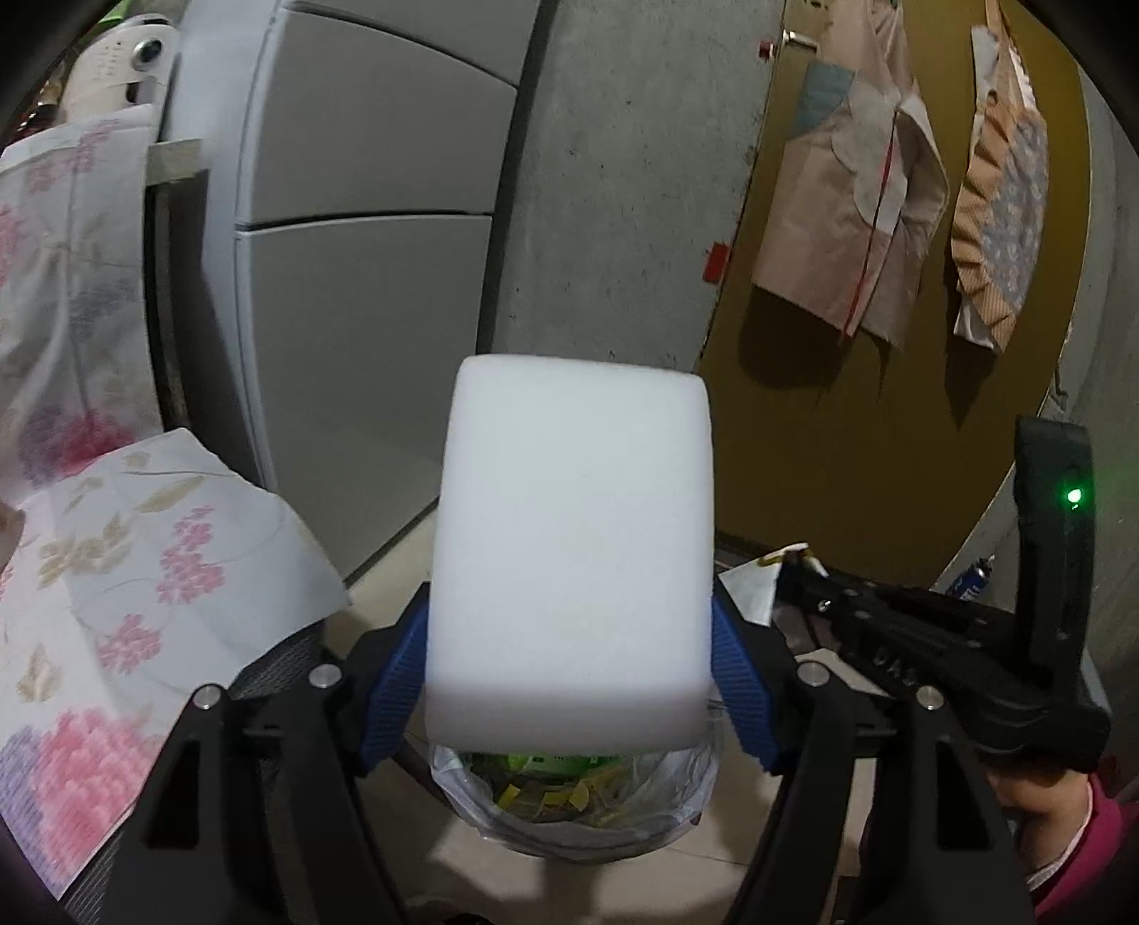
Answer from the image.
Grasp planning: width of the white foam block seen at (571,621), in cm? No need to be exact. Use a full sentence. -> In reality, the white foam block seen at (571,621) is 7 cm wide.
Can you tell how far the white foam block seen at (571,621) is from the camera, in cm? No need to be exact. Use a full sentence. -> Looking through the camera, the white foam block seen at (571,621) is about 10 cm away.
